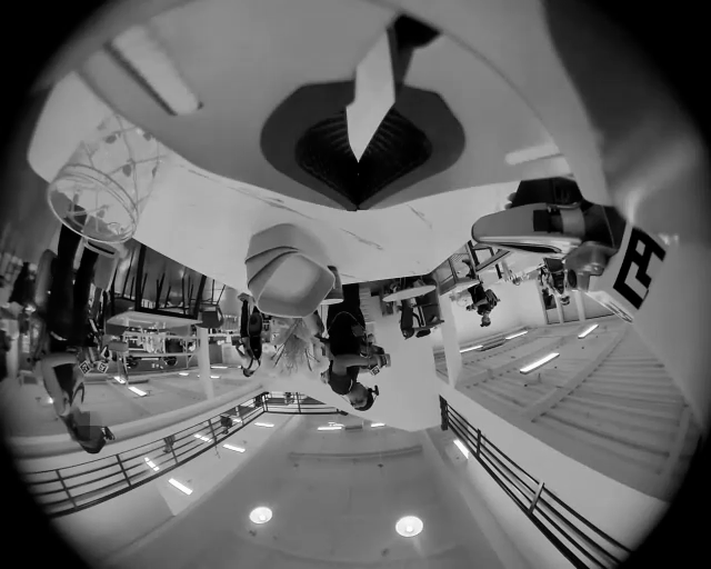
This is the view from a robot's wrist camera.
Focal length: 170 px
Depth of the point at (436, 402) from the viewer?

3.44 m.

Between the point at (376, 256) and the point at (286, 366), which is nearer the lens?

The point at (286, 366).

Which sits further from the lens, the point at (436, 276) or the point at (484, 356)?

The point at (484, 356).

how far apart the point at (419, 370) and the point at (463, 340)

1.48 m.

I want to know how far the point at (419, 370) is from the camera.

3.56 m.

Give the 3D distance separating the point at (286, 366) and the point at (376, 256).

0.35 m.

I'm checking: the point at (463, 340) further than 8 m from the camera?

No.

